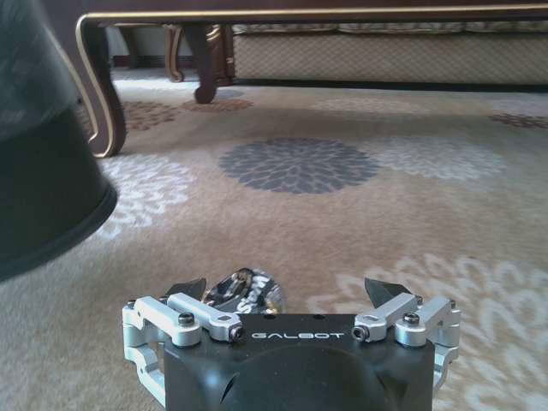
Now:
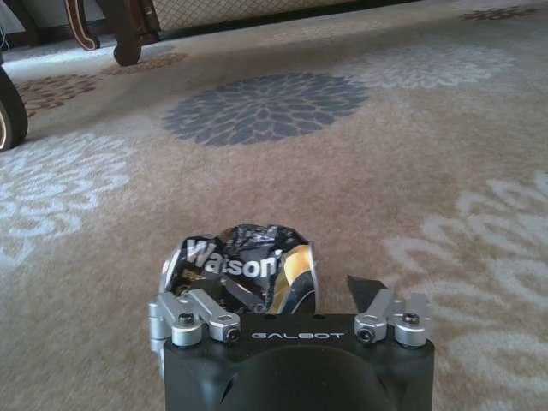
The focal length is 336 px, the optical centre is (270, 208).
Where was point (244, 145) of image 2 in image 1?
[272, 192]
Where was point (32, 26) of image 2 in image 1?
[135, 51]
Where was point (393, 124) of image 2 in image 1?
[383, 200]
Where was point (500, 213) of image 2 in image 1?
[420, 275]
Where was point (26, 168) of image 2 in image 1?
[119, 175]
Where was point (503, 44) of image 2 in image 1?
[507, 152]
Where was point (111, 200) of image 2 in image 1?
[173, 211]
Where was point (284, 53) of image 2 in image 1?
[329, 120]
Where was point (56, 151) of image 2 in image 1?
[141, 167]
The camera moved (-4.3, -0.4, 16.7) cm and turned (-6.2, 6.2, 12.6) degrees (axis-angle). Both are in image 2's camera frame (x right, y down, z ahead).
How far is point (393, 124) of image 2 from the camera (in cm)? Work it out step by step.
Match in image 1: (383, 200)
Lens distortion: small
Without the rotation = (383, 200) rotated by (6.2, -6.2, -12.6) degrees = (337, 144)
Parallax in x = 337 - 393 = -56 px
Pixels from centre = 337 - 270 = 67 px
Depth = (focal length * move right - pixels from centre * move ahead) / parallax = (336 * (-4.3) - 67 * 16.7) / (-56) = (-1444.8 - 1118.9) / (-56) = -2563.7 / (-56) = 45.8 cm
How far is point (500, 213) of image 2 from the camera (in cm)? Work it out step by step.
Match in image 1: (420, 275)
Lens distortion: small
Without the rotation = (420, 275) rotated by (6.2, -6.2, -12.6) degrees = (384, 208)
Parallax in x = 384 - 500 = -116 px
Pixels from centre = 384 - 270 = 114 px
Depth = (focal length * move right - pixels from centre * move ahead) / parallax = (336 * (-4.3) - 114 * 16.7) / (-116) = (-1444.8 - 1903.8) / (-116) = -3348.6 / (-116) = 28.9 cm
